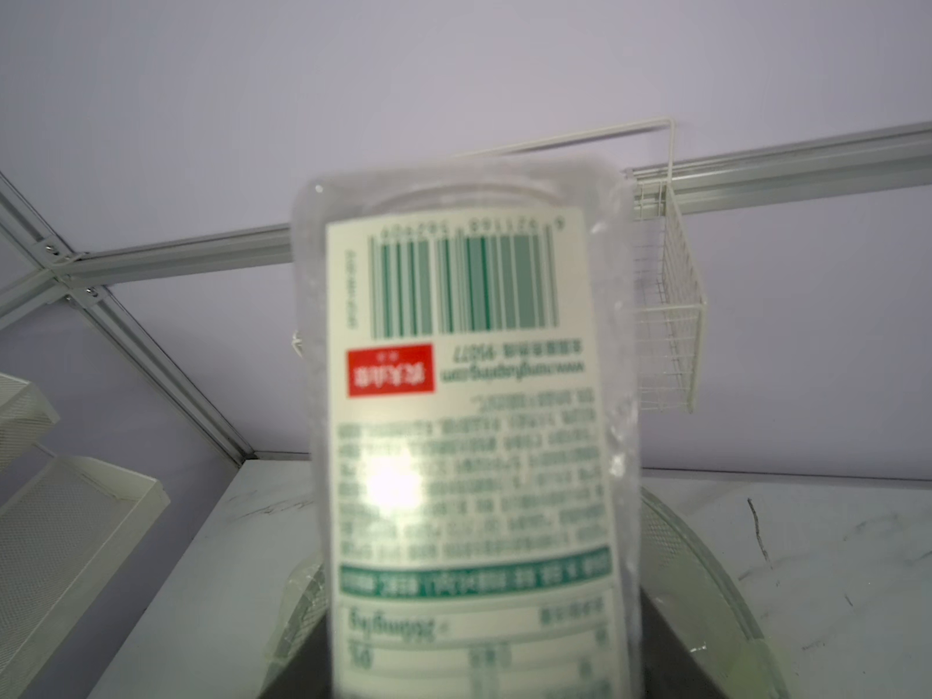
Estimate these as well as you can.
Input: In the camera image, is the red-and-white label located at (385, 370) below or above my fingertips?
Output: In the camera image, the red-and-white label located at (385, 370) is above the fingertips.
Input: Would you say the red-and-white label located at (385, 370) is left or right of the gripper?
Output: Left, as far as I can tell.
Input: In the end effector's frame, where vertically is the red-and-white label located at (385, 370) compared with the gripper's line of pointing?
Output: Looks like 5.7 cm up.
